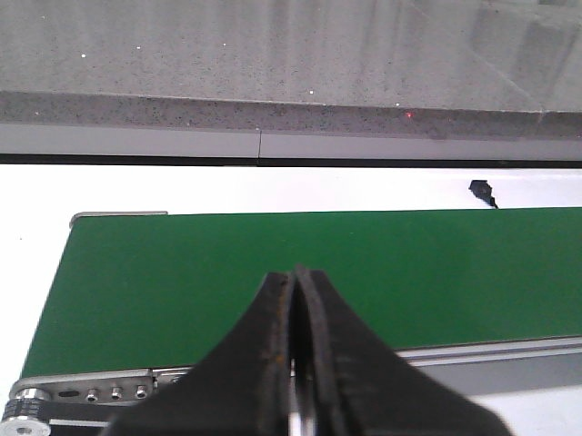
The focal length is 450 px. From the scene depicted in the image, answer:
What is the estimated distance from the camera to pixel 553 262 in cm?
40.6

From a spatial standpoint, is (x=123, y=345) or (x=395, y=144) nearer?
(x=123, y=345)

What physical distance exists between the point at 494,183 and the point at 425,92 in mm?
162

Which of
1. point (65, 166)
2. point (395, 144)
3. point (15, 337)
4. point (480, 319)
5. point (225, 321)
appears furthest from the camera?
point (395, 144)

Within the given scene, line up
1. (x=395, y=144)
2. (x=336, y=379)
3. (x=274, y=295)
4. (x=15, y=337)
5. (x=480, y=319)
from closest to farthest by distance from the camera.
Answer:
(x=336, y=379)
(x=274, y=295)
(x=480, y=319)
(x=15, y=337)
(x=395, y=144)

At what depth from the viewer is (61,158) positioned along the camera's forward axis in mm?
569

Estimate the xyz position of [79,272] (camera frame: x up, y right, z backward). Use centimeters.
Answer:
(-5.5, -16.0, -34.0)

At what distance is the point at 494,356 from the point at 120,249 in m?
0.30

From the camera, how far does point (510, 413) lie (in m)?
0.36

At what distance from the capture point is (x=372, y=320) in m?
0.33

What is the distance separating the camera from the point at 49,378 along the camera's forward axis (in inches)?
10.64

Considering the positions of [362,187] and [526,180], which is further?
[526,180]

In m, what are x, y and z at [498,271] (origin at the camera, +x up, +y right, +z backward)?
(-0.061, 0.178, -0.387)

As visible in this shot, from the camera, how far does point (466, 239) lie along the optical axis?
0.42 metres

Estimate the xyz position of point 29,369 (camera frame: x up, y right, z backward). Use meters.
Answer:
(-0.103, -0.159, -0.274)

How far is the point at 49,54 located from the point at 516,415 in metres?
0.65

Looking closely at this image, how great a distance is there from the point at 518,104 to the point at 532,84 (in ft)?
0.31

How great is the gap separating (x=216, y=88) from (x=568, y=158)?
1.690 feet

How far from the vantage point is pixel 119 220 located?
38.9 cm

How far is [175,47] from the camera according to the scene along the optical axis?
655 mm

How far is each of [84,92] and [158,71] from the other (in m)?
0.10

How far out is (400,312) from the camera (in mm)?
340

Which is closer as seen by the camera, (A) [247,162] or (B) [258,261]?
(B) [258,261]
